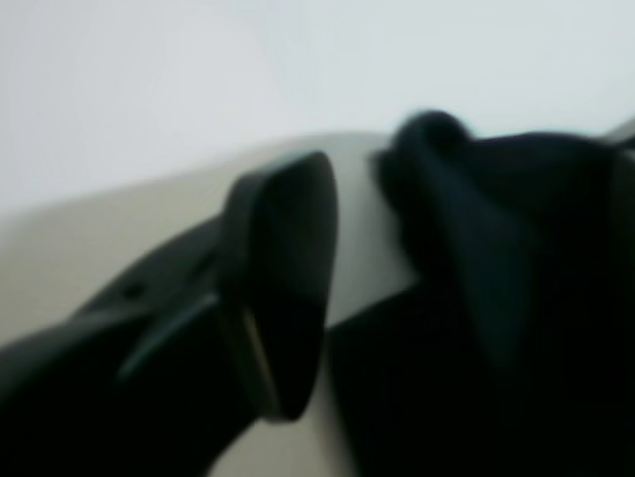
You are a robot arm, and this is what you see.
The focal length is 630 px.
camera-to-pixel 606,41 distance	11.1 centimeters
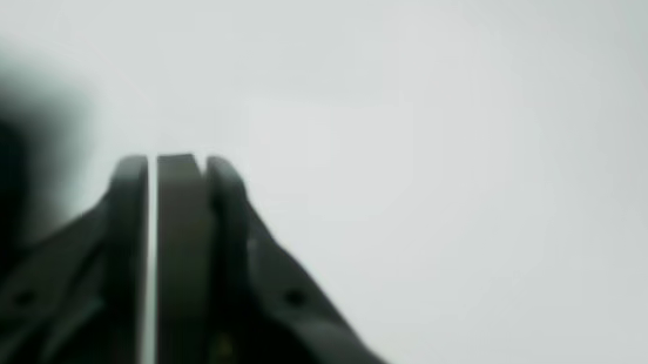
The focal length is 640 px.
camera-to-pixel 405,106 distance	17.0 centimeters
